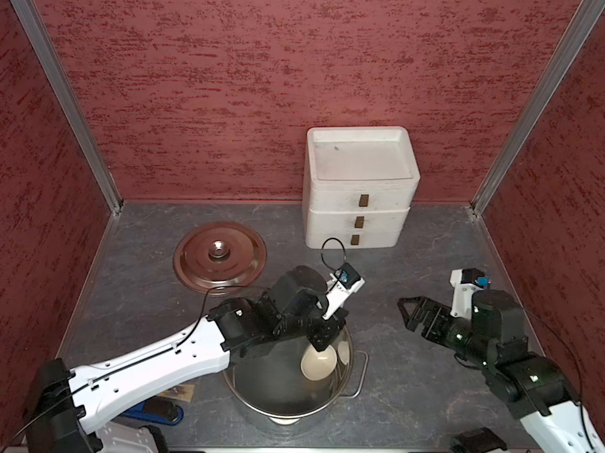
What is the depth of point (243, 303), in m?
0.552
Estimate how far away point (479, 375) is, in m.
0.889
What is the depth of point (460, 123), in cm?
104.6
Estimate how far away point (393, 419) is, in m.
0.824
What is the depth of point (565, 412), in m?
0.479
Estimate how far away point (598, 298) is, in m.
0.805
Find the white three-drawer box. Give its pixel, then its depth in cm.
(361, 184), 93.5 cm
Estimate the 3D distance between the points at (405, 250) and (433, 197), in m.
0.264
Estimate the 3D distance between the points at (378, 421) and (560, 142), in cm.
78.9
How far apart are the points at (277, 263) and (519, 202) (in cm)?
70.7
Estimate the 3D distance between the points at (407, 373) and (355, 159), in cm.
54.8
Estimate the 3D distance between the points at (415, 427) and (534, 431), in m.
0.358
